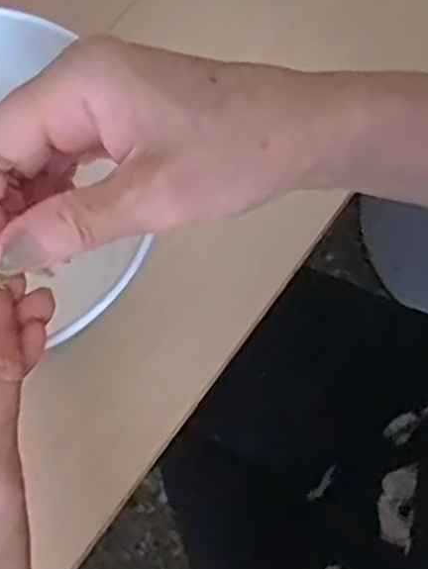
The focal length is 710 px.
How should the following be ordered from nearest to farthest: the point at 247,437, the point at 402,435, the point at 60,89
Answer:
1. the point at 60,89
2. the point at 402,435
3. the point at 247,437

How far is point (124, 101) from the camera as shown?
0.224 m

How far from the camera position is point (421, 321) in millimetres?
585

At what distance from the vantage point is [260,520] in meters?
0.547

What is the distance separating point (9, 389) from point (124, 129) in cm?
9.3

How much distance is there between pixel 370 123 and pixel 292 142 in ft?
0.116

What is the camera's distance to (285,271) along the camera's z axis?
1.295 feet

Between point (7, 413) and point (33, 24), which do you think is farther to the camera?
point (33, 24)

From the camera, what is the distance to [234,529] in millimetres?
557

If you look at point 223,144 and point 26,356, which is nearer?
point 223,144

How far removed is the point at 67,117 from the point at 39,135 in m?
0.012

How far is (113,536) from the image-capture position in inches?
42.04

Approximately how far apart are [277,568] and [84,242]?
0.376 m

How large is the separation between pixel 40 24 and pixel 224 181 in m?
0.137

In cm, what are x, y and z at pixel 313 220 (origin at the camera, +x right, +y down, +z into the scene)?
(5.3, -3.5, 38.8)

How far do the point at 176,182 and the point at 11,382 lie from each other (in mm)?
84

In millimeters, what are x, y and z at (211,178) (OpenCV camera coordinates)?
(-1, -35, 228)

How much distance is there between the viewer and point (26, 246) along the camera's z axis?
0.771ft

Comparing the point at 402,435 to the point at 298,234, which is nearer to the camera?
the point at 298,234

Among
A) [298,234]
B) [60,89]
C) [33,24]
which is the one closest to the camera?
[60,89]

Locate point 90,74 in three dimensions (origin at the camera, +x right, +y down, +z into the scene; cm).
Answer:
(-4.0, -6.8, 22.0)

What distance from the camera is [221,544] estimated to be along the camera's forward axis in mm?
560

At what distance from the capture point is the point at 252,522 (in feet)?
1.803
